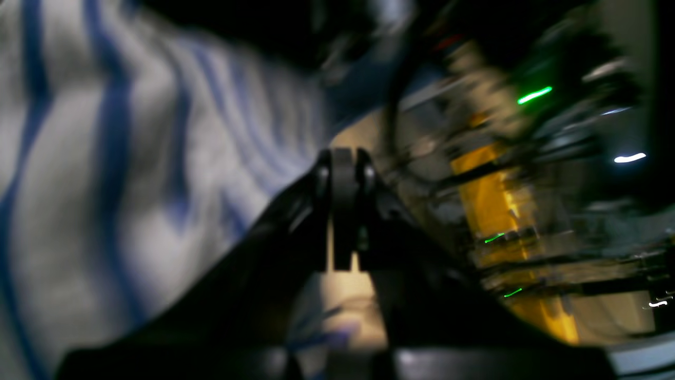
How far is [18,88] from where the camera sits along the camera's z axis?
0.336ft

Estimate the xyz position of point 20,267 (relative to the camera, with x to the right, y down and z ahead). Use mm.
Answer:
(-105, 24, 91)

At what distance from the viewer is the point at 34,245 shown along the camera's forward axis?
0.095 m

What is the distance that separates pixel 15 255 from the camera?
91 mm

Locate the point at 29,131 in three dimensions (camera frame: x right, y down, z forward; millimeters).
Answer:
(-115, -23, 103)

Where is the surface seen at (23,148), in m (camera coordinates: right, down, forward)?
(-0.114, -0.016, 0.100)

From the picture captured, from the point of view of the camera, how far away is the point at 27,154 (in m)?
0.100

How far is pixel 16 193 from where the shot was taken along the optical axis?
9.6 cm

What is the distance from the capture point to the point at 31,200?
0.321 feet

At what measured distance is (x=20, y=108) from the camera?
10.2 centimetres

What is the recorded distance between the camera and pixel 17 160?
0.322 ft

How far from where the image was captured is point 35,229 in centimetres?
9.7
